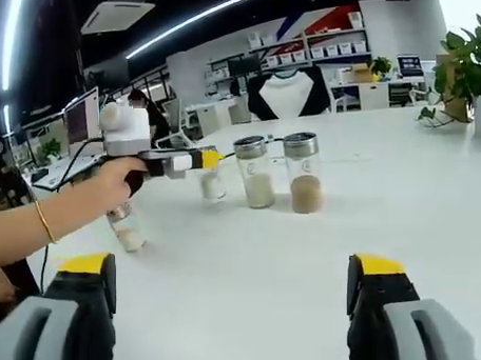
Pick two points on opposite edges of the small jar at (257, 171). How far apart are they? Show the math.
True size ≈ 5.2 cm
Endpoints: (241, 176), (270, 168)
Size in the image = √((270 - 241)² + (176 - 168)²) = 30 px
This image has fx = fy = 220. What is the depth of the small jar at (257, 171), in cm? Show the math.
Distance = focal length × true size / size in the image = 220 × 5.2 / 30 = 38.1 cm
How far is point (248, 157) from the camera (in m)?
0.364
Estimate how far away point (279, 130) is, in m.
0.932
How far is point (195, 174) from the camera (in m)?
0.647
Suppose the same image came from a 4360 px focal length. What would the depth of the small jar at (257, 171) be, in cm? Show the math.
Distance = focal length × true size / size in the image = 4360 × 5.2 / 30 = 755.7 cm
